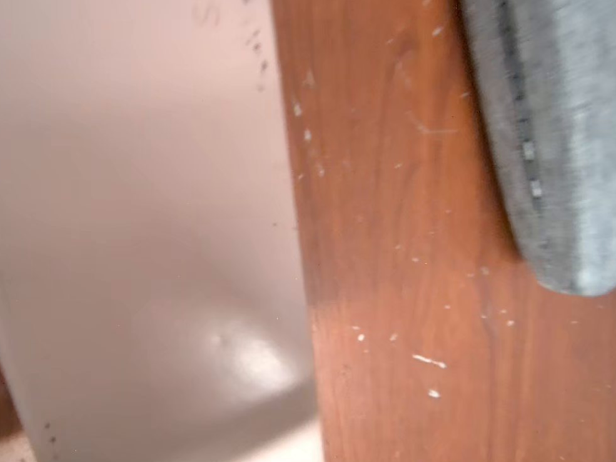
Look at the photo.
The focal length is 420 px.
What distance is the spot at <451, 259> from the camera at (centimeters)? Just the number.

16.7

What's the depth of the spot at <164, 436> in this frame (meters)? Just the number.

0.088

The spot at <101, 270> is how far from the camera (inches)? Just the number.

3.1

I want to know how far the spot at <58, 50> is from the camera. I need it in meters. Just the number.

0.074

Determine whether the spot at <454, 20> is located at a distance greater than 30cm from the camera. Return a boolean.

False

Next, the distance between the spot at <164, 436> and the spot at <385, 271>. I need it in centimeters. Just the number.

9.3

